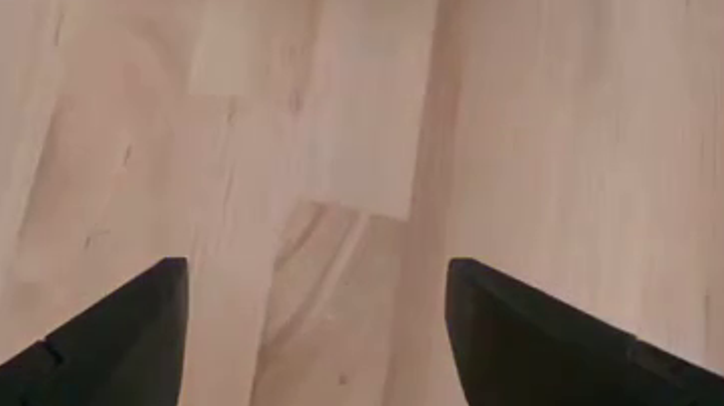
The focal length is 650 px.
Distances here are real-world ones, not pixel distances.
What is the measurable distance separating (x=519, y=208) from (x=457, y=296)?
0.163 metres

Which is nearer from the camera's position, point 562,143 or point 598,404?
point 598,404

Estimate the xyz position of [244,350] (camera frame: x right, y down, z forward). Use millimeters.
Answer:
(-42, 52, 229)

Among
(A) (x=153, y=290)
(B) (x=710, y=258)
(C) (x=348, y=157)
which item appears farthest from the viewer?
(B) (x=710, y=258)

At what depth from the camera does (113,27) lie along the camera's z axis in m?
0.239

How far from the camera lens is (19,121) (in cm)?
22.5

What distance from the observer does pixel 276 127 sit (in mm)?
247

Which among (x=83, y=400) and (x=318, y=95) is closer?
(x=83, y=400)

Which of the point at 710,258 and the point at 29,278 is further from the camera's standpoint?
the point at 710,258

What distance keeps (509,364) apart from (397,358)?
15.5cm

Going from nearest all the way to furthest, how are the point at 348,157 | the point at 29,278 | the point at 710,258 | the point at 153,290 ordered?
the point at 153,290
the point at 29,278
the point at 348,157
the point at 710,258

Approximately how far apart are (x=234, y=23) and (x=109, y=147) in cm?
6.9

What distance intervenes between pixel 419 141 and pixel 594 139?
0.072 m

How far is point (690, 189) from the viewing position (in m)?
0.281

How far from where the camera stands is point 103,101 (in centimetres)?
23.3

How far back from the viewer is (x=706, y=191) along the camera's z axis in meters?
0.282

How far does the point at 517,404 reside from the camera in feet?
0.294

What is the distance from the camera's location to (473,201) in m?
0.259

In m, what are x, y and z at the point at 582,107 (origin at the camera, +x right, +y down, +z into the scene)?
(0.087, -0.039, 0.277)

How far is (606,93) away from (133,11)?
19.3 centimetres

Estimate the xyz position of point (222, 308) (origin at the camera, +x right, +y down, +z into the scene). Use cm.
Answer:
(-5.0, 3.7, 23.0)

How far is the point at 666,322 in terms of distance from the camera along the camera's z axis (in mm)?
267

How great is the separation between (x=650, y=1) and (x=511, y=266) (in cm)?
13.4
